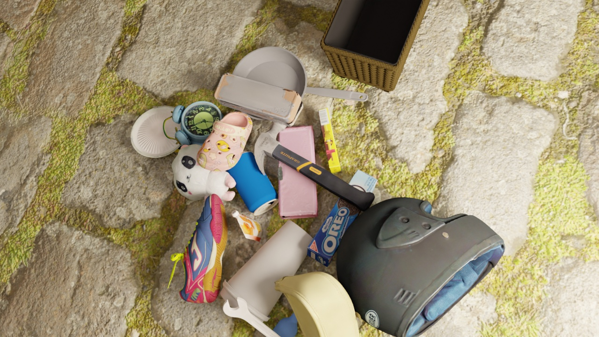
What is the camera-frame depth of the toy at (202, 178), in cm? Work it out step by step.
Opposite edges: (180, 148), (232, 199)
True size across the view ≈ 17.7 cm
Size in the image = √((232 - 180)² + (199 - 148)²) = 73 px
Focal length ≈ 430 px
Depth = focal length × true size / size in the image = 430 × 17.7 / 73 = 104.3 cm
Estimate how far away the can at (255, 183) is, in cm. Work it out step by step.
Opposite edges: (241, 155), (273, 207)
True size across the view ≈ 14.8 cm
Size in the image = √((273 - 241)² + (207 - 155)²) = 61 px
Depth = focal length × true size / size in the image = 430 × 14.8 / 61 = 104.3 cm
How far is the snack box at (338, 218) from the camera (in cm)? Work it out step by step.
Opposite edges: (367, 174), (315, 260)
True size across the view ≈ 22.6 cm
Size in the image = √((367 - 315)² + (260 - 174)²) = 100 px
Depth = focal length × true size / size in the image = 430 × 22.6 / 100 = 97.2 cm
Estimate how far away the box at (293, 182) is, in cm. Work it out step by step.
Opposite edges: (295, 126), (298, 218)
True size across the view ≈ 22.0 cm
Size in the image = √((298 - 295)² + (218 - 126)²) = 92 px
Depth = focal length × true size / size in the image = 430 × 22.0 / 92 = 102.8 cm
